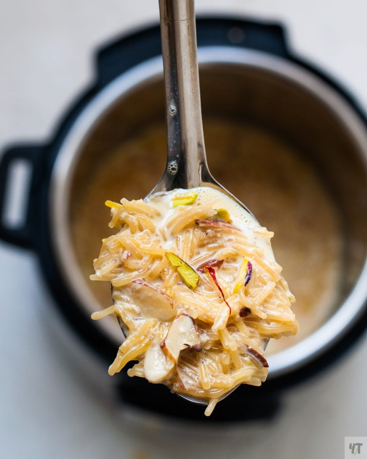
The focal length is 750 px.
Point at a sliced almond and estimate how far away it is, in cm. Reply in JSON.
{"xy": [151, 300], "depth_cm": 28.1}
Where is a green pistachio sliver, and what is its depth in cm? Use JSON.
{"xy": [183, 270], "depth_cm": 28.2}
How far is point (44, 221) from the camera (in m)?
0.376
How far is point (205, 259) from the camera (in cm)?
29.2
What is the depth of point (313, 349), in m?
0.359
